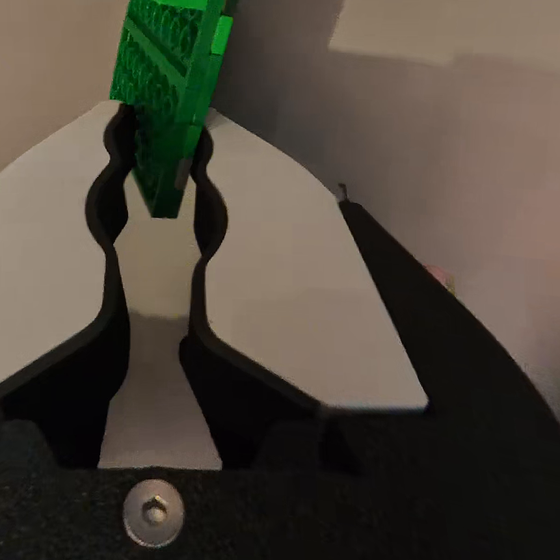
Based on this photo, what's the distance between the green lego plate at pixel (175, 47) and the surface at (545, 470)? Use cm.
The distance is about 9.0 cm.

Camera-to-green lego plate at pixel (175, 47) range? Use cm.
I'd say 10.3 cm.

Based on this photo, what's the distance between the surface at (47, 275) and the surface at (209, 437)? Use cm.
Looks like 15.0 cm.

How much farther off is the surface at (47, 17) than the surface at (538, 423)? Use cm.
Around 7.8 cm deeper.

Estimate depth: the surface at (209, 437). Use cm.
Maybe 21.4 cm.

Can you tell how far the surface at (538, 529) is from the camera? Use cm.
The camera is 6.7 cm from the surface at (538, 529).

